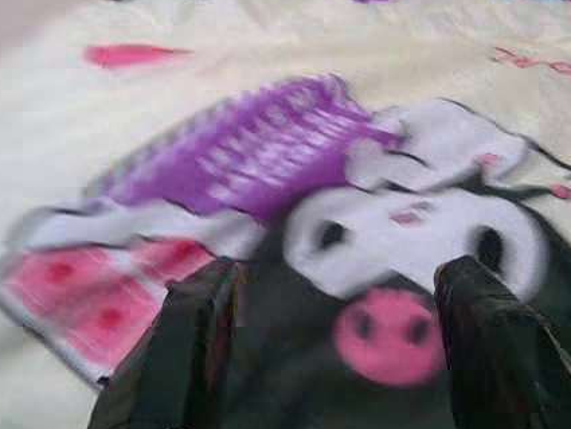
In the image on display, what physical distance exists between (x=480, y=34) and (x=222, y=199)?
31.5 cm

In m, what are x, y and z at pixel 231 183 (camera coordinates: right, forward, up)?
(-0.023, 0.236, 0.013)

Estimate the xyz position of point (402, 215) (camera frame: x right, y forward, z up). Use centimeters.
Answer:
(5.0, 23.2, 0.0)

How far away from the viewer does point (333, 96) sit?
289mm

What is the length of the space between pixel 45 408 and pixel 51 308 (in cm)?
3.5

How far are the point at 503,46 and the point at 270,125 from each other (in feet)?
0.83

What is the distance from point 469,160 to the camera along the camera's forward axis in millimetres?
262

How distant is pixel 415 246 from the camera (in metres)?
0.22

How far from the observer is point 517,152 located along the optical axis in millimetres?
273

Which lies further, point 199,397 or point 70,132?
point 70,132

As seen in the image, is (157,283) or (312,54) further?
(312,54)

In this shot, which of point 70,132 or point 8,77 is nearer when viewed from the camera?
point 70,132

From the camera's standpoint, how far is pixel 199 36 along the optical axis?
15.17 inches

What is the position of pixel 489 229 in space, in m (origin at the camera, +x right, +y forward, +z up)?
(0.086, 0.229, -0.006)

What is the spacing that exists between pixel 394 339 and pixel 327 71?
18.6cm

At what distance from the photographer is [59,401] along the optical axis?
7.45 inches

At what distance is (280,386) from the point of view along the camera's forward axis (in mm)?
194

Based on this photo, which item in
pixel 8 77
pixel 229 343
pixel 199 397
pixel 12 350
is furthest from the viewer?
pixel 8 77

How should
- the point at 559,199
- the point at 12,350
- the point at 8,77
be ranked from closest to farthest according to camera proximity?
the point at 12,350 < the point at 559,199 < the point at 8,77

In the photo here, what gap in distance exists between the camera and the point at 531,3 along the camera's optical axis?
511mm

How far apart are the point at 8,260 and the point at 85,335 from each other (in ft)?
0.15

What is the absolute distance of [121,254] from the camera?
214 millimetres

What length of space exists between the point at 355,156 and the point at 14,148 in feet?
0.53
